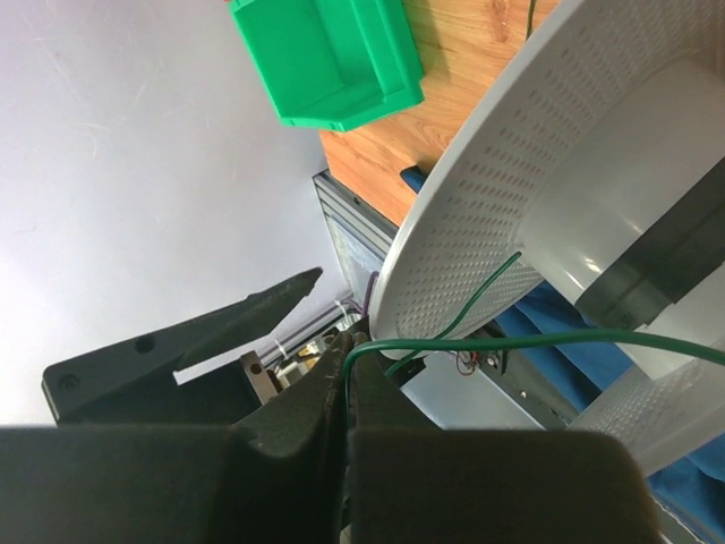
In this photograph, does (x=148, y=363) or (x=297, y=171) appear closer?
(x=148, y=363)

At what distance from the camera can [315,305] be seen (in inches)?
36.69

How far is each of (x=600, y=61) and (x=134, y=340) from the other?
0.203 metres

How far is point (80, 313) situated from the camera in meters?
0.667

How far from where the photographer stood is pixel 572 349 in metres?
0.315

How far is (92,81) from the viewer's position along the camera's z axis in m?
0.529

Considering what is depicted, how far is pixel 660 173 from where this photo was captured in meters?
0.127

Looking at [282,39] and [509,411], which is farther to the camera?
[509,411]

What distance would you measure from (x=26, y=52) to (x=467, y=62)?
1.433 feet

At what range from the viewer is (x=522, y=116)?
3.97 inches

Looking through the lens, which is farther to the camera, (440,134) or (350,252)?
(350,252)

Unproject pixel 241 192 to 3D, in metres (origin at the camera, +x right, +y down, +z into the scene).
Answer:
(-0.175, -0.116, 0.713)

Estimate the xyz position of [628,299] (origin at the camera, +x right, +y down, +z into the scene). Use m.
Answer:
(0.076, 0.008, 0.138)

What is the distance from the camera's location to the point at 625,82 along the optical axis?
0.123 m

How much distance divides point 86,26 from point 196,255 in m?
0.322

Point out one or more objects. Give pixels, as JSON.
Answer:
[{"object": "thin dark green wire", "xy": [599, 336]}]

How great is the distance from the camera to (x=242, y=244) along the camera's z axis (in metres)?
0.762

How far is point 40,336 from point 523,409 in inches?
24.76
